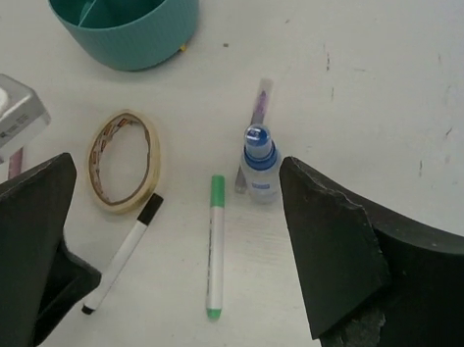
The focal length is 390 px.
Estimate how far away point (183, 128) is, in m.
0.402
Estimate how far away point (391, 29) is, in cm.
39.9
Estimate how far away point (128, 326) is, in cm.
33.6
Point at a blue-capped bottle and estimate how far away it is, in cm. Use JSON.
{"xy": [259, 162], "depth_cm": 26.7}
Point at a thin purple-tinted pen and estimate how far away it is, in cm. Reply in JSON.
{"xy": [261, 103], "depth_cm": 39.2}
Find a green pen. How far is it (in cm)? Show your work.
Position in the image: (214, 245)
Opposite edges: (213, 320), (219, 175)
Size in pixels = √((219 - 213)² + (320 - 175)²) = 145 px
Physical size ≈ 12.5 cm
Depth = focal length · physical size / size in pixels = 390 · 12.5 / 145 = 33.6 cm
